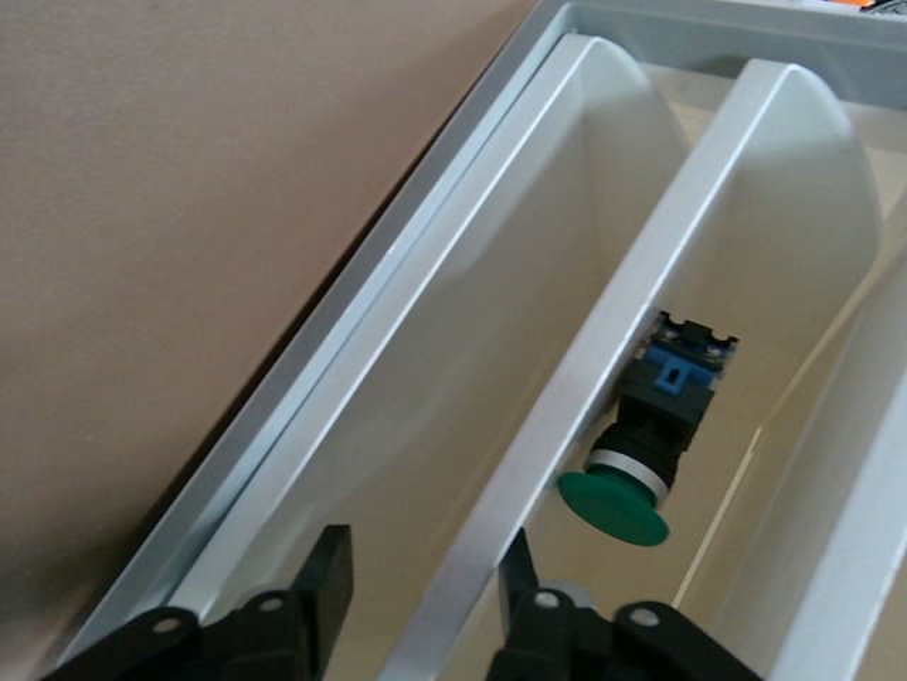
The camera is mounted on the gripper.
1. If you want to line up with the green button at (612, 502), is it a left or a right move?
right
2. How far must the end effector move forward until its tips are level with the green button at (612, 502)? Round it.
around 0.02 meters
